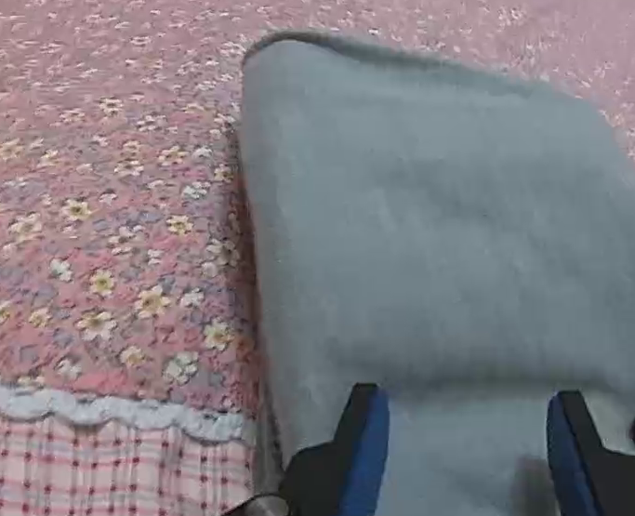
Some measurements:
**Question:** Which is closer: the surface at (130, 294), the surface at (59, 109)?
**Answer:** surface at (130, 294)

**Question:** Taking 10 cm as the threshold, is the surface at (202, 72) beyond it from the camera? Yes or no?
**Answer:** Yes

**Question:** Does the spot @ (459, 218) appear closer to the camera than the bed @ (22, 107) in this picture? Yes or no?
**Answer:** Yes

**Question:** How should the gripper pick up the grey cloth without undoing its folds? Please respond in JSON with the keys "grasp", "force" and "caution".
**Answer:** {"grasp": "pinch all of the folded layers together at an edge", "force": "gentle but firm", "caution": "lift slowly, support the layers, and avoid catching the fabric underneath"}

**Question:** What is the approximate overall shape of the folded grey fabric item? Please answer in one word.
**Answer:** Rectangular

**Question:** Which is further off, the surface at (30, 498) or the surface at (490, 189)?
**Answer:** surface at (490, 189)

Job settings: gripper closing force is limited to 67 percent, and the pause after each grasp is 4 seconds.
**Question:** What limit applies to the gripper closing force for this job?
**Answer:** The gripper closing force is limited to 67 percent.

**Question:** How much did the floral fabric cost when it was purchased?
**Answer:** The price of the floral fabric cannot be determined from the photo.

